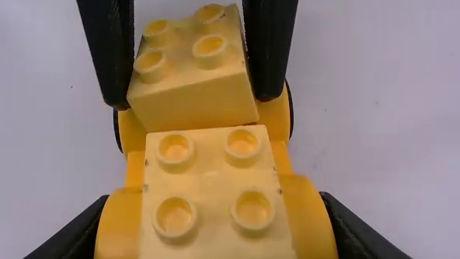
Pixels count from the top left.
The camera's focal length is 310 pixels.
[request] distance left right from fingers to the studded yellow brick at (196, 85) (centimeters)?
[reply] Approximately 0.5 cm to the left.
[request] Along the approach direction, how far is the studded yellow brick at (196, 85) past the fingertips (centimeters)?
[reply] Looks like 0.8 cm.
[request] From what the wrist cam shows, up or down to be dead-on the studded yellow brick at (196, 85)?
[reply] Nudge it up.
